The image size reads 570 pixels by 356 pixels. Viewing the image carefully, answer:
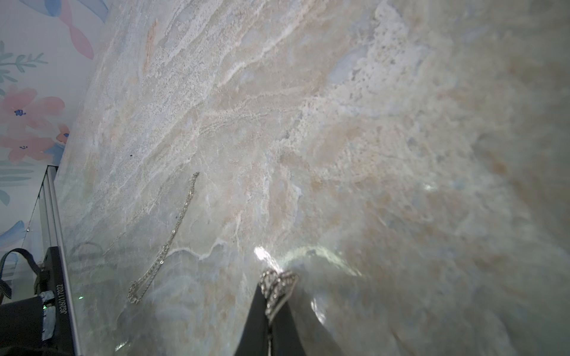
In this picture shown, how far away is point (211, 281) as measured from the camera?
12.9 cm

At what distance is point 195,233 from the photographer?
0.470 feet

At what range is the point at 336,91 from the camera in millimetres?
99

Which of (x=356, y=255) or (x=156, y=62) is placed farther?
(x=156, y=62)

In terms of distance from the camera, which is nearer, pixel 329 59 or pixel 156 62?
pixel 329 59

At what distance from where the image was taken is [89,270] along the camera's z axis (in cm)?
24.1

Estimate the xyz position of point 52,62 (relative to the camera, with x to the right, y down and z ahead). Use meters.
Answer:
(-0.402, -0.198, 0.364)

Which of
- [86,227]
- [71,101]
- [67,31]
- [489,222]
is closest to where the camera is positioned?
[489,222]

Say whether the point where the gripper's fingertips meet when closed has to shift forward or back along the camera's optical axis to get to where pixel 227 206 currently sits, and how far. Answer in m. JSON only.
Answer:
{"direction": "forward", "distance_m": 0.035}

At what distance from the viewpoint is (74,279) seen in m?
0.266

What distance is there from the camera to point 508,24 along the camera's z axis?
6.9cm

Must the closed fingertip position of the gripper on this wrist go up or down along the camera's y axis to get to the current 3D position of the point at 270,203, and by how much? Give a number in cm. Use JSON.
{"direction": "up", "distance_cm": 3.7}

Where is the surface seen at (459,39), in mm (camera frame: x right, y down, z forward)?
(71, -49, 75)

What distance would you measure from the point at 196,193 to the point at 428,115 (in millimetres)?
141

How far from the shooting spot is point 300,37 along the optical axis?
115 mm

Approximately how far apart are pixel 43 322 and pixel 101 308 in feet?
0.381

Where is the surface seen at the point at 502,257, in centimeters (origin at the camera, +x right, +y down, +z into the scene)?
(7.2, 2.3, 6.3)

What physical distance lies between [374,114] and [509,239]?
0.059 meters

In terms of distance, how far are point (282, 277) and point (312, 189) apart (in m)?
0.043

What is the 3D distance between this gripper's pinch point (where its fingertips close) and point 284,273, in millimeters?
9

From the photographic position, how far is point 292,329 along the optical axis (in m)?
0.066

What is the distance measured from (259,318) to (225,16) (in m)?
0.189

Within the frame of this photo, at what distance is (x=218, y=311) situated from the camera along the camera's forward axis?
0.122 m

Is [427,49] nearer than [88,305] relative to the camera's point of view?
Yes

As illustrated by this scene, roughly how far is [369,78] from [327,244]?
0.074 metres

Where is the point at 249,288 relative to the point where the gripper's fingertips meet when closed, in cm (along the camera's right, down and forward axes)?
(-1.3, 0.7, 1.7)

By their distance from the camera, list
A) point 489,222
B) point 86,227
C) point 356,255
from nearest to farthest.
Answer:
1. point 489,222
2. point 356,255
3. point 86,227
